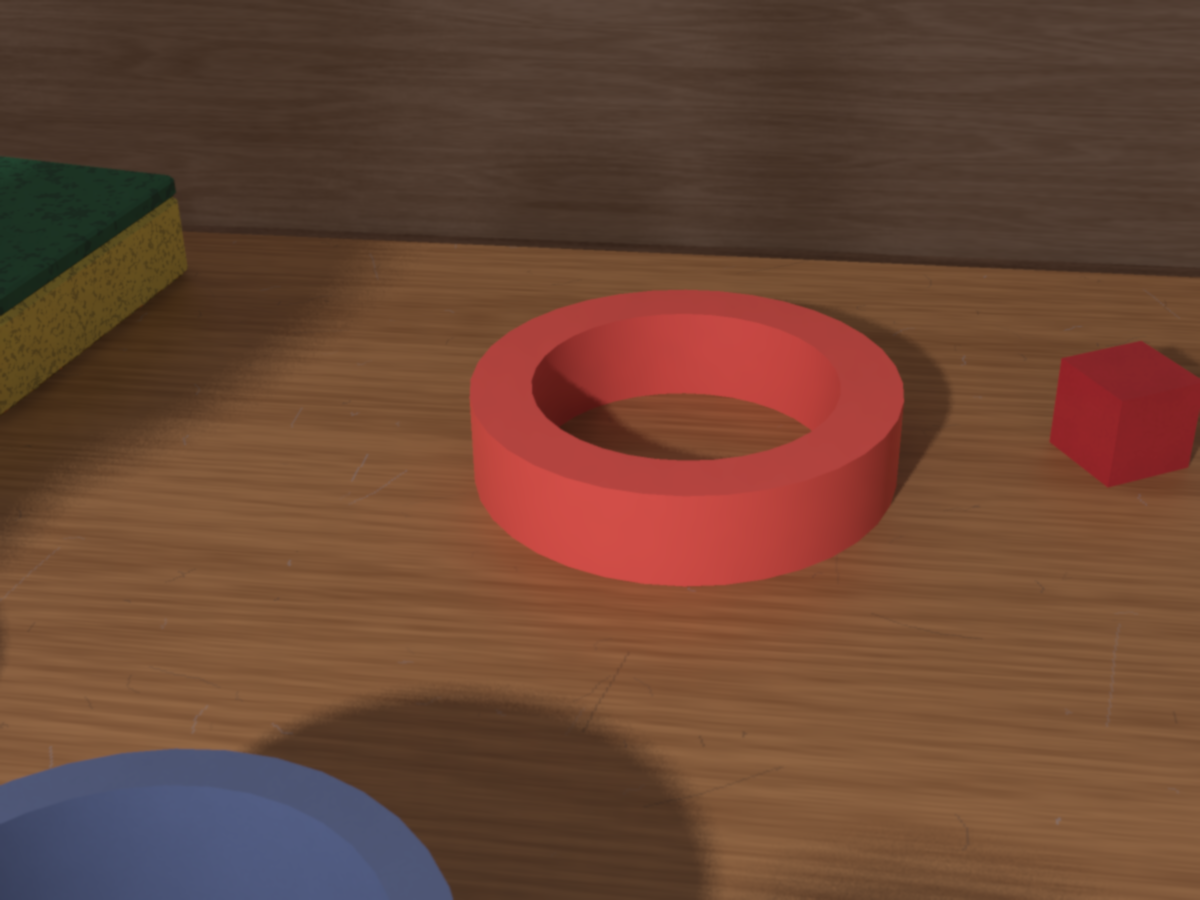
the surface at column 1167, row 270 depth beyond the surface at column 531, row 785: 239.5 cm.
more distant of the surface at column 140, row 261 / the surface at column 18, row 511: The surface at column 140, row 261.
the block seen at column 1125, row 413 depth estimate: 39.6 cm.
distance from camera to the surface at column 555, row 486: 37.1 cm.
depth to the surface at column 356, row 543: 39.0 cm.
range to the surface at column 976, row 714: 33.3 cm.
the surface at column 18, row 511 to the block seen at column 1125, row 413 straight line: 27.0 cm.
